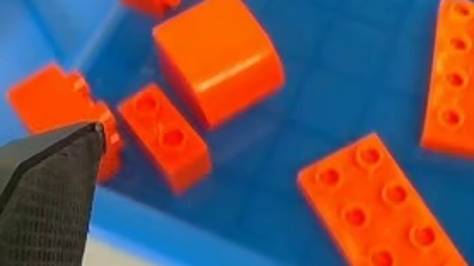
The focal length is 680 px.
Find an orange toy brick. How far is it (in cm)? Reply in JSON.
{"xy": [403, 258], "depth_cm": 20.1}
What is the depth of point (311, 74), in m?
0.244
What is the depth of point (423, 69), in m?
0.247
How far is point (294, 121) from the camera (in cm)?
23.5
